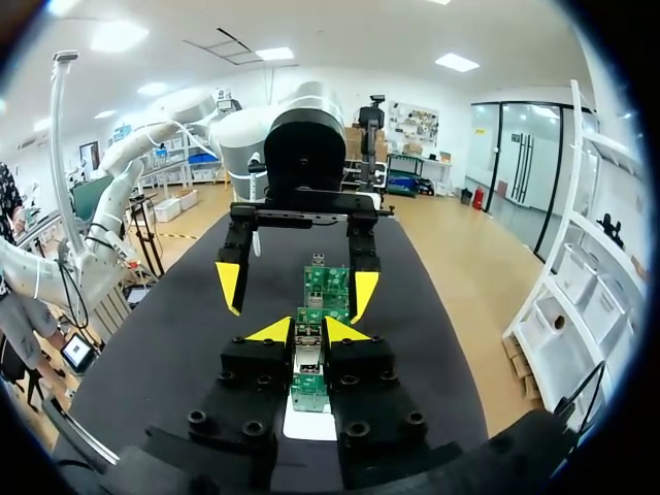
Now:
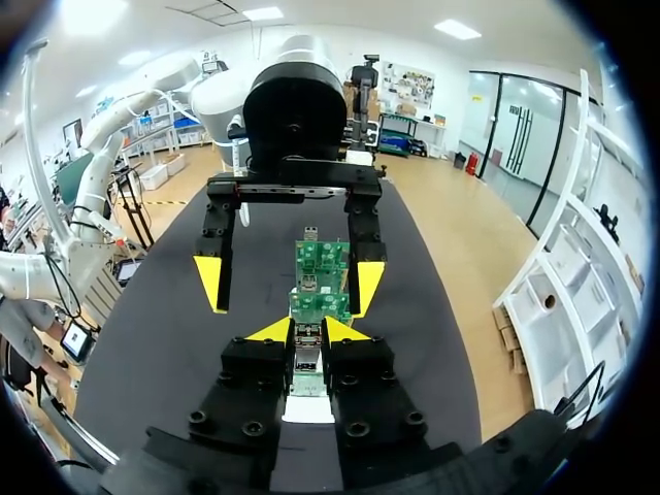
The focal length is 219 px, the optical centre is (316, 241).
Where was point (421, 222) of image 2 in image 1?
[429, 260]
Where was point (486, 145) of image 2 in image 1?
[491, 178]
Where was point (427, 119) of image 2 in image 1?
[433, 157]
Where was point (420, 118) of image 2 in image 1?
[426, 156]
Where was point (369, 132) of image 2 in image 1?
[377, 173]
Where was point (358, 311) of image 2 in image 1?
[355, 314]
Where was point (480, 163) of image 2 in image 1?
[486, 197]
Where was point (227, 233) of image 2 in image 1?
[245, 247]
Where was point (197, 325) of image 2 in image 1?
[206, 344]
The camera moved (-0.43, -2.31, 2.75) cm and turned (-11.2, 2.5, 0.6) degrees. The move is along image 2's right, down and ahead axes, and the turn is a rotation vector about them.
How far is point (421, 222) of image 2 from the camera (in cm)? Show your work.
In image 1: (429, 260)
Lens distortion: too large to triangulate
Depth ≈ 190.7 cm
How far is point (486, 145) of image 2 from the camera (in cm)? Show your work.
In image 1: (491, 178)
Lens distortion: too large to triangulate
Depth ≈ 297.0 cm
